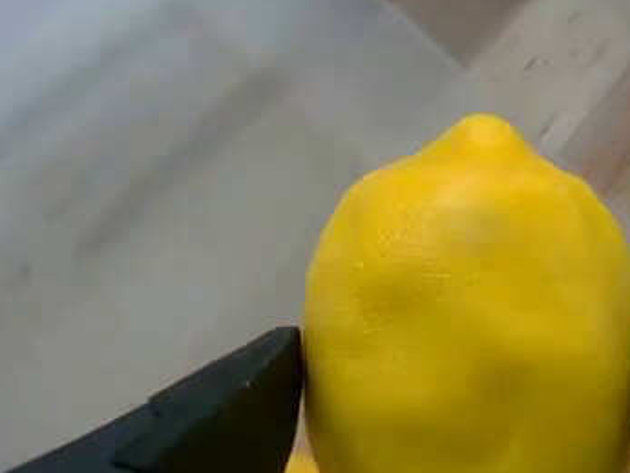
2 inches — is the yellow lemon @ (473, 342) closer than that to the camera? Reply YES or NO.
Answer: NO
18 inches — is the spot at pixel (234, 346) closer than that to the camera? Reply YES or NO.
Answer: YES
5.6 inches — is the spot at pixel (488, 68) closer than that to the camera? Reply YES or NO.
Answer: NO
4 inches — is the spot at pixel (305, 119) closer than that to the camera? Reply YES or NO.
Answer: NO
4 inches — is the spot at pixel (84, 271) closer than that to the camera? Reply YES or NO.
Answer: NO
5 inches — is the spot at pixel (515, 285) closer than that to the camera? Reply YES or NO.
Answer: YES
